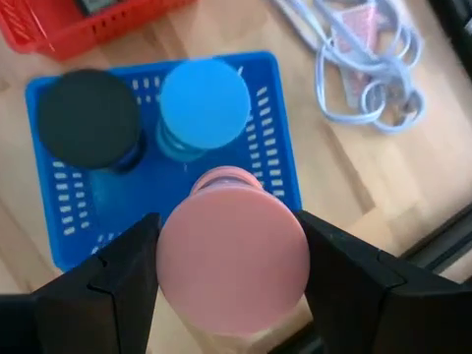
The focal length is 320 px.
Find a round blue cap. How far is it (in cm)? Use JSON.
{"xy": [206, 96], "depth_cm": 15.0}
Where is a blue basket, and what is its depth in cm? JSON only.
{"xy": [96, 201], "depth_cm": 23.7}
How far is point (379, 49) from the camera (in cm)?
25.7
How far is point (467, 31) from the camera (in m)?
0.265
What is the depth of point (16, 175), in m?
0.232
